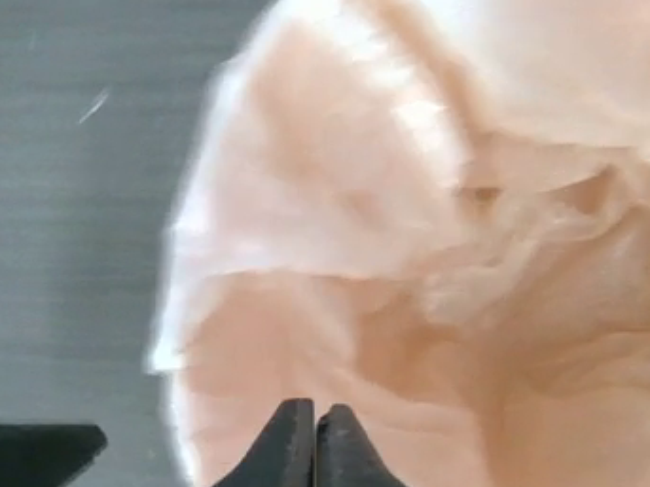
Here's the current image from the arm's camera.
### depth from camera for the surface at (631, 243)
35.5 cm

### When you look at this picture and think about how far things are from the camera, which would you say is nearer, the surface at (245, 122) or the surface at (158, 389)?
the surface at (245, 122)

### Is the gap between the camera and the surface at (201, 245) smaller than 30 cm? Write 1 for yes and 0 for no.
1

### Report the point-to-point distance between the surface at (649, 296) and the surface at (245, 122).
22.9 cm

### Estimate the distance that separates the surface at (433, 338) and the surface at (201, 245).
17.5 cm

